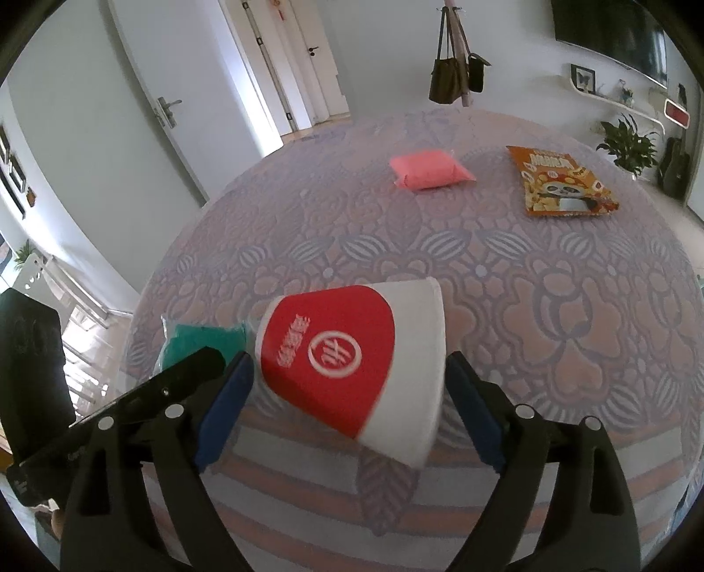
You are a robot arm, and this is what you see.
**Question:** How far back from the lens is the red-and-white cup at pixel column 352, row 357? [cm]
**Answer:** 10.3cm

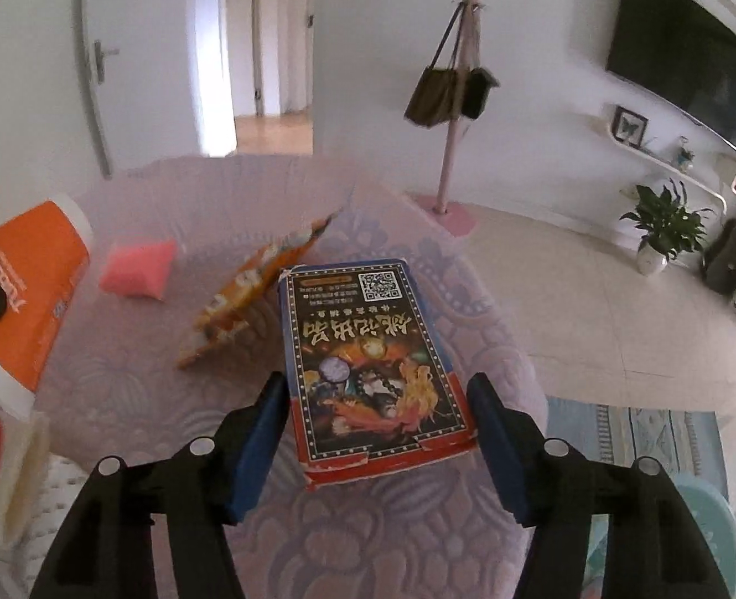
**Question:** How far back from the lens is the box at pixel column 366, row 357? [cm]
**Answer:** 12.1cm

